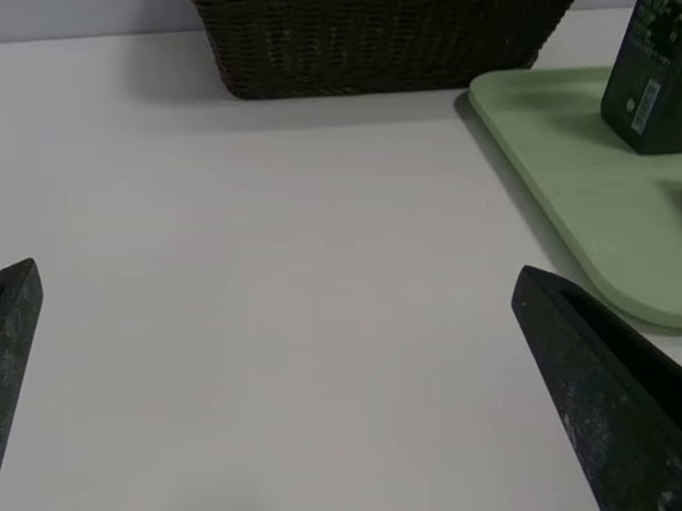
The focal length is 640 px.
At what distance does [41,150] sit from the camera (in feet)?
1.405

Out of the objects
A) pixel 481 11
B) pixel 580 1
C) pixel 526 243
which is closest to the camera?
pixel 526 243

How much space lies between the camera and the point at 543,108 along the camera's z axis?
1.612 feet

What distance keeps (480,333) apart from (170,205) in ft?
0.630

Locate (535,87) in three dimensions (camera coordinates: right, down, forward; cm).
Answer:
(14.1, -12.4, 51.6)

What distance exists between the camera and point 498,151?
0.449 meters

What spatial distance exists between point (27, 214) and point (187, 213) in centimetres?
10.0

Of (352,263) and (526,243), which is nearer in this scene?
(352,263)

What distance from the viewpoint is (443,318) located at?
31.7cm

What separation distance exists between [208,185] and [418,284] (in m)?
0.150

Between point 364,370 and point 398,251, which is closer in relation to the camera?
point 364,370

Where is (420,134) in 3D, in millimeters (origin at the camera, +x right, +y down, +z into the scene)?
(52, -83, 462)

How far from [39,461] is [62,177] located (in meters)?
0.223

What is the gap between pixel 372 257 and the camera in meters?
0.350

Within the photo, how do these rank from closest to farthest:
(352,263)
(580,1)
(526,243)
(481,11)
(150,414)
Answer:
(150,414), (352,263), (526,243), (481,11), (580,1)

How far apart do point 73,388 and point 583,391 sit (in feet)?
0.734

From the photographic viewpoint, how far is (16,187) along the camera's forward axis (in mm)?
389

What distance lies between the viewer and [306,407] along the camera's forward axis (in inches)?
10.54

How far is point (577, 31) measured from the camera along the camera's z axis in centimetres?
62.8

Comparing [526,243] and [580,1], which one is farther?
[580,1]

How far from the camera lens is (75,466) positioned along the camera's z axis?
0.235m

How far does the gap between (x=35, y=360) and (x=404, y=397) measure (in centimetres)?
16.8

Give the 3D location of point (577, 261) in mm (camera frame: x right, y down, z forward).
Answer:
(121, 4, 360)
